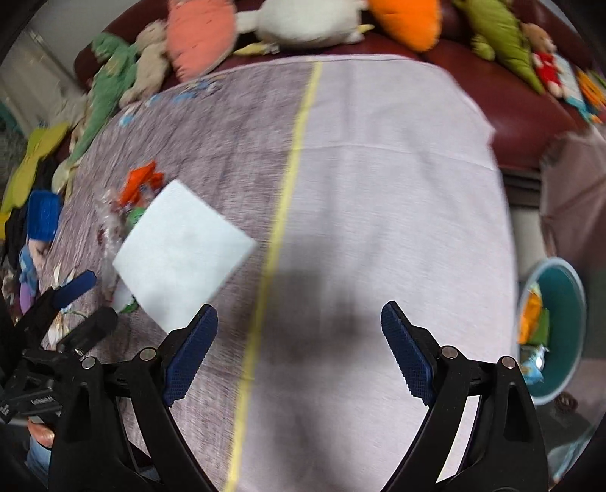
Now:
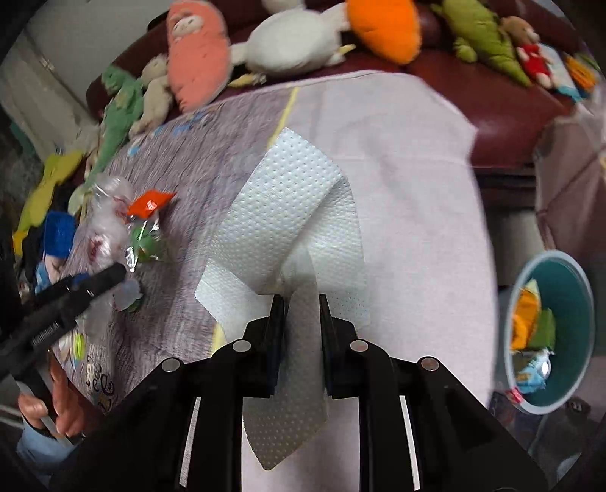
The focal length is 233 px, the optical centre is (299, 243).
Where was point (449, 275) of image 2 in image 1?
[480, 275]
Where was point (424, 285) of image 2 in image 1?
[460, 284]
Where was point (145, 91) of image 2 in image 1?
[138, 58]
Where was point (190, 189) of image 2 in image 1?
[201, 165]
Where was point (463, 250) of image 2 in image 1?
[492, 252]
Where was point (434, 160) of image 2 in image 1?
[467, 160]
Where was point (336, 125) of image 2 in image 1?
[369, 108]
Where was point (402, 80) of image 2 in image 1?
[429, 71]
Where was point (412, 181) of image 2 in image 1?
[449, 180]
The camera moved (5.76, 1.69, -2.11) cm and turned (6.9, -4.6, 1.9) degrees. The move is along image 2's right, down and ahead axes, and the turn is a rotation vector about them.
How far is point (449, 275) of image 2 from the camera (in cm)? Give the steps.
Match in image 1: (480, 275)
Lens distortion: too large to triangulate
Depth ≈ 17.8 cm
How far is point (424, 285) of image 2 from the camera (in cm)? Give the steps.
Match in image 1: (460, 284)
Lens distortion: too large to triangulate
Depth ≈ 18.2 cm
